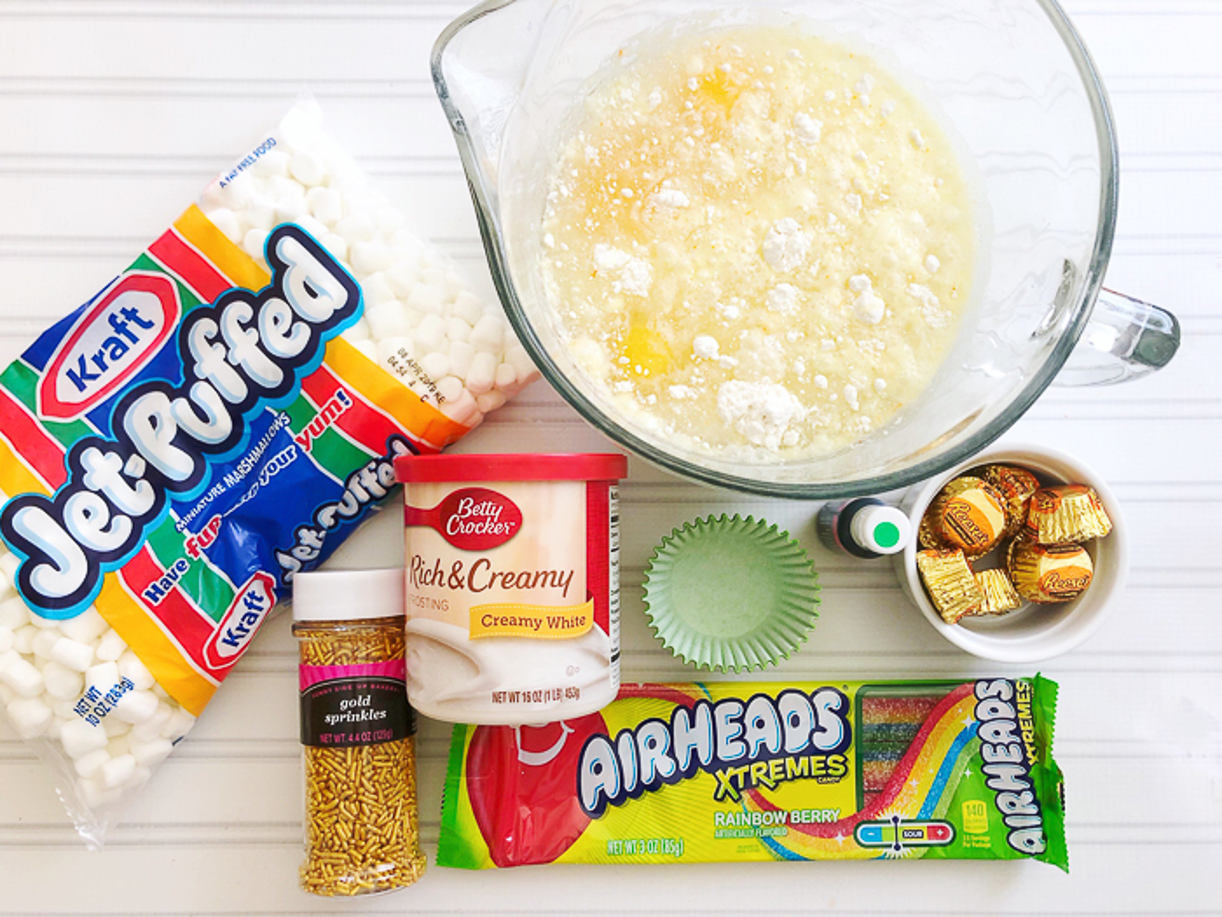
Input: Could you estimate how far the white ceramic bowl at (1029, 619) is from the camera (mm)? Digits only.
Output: 466
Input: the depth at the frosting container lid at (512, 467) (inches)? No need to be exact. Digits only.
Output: 16
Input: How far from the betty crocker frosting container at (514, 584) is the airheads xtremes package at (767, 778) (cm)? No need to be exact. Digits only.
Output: 14
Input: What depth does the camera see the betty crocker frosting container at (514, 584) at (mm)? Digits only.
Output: 405
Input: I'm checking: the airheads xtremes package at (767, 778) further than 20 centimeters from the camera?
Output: Yes
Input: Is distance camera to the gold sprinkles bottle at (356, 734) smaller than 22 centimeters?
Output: No
